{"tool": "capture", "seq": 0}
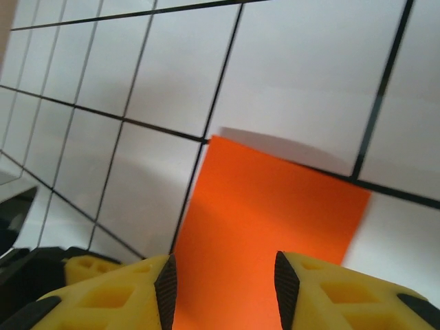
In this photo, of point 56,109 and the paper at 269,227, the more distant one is point 56,109.
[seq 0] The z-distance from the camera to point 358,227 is 12.8 cm.
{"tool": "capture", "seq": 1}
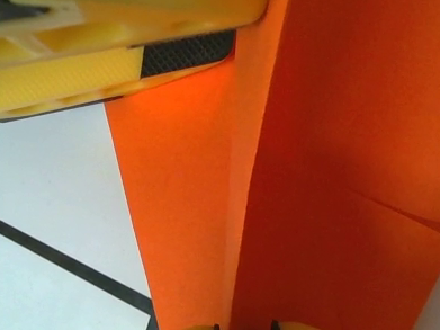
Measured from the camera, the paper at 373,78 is 9.4 cm away.
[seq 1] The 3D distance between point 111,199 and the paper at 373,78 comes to 7.4 cm.
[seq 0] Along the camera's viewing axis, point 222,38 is 19.1 cm out.
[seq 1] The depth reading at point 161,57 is 10.4 cm.
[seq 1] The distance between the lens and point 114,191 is 12.3 cm.
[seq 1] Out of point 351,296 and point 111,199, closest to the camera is point 351,296.
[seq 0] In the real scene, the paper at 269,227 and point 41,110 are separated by 35.2 cm, point to point.
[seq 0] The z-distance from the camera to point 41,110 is 35.7 cm.
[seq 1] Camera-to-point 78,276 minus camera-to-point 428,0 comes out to 3.3 cm.
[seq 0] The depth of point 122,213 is 23.2 cm.
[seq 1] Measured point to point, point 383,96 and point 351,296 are 4.2 cm apart.
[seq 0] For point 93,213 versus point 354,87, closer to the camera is point 354,87.
